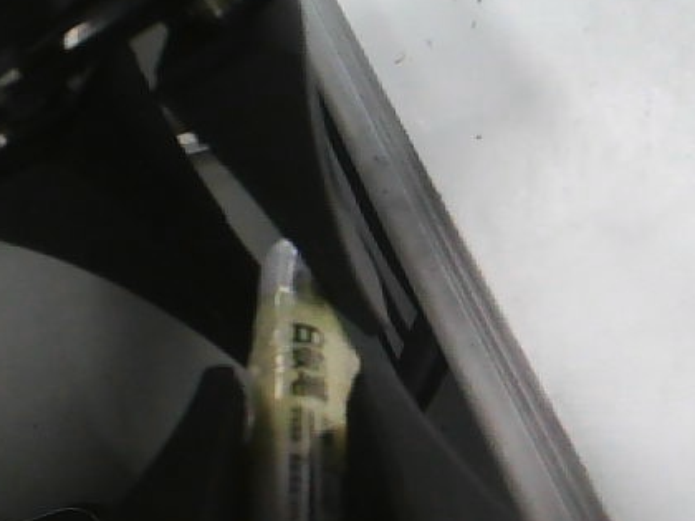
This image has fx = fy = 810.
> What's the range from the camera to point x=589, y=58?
The depth of point x=589, y=58 is 0.220 m.
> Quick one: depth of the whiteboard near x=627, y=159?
Along the camera's viewing axis, the whiteboard near x=627, y=159 is 0.211 m out.
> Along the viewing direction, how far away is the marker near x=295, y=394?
The distance between the lens and the marker near x=295, y=394 is 0.105 m.
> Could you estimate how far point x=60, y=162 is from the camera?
Point x=60, y=162 lies at roughly 0.123 m from the camera.
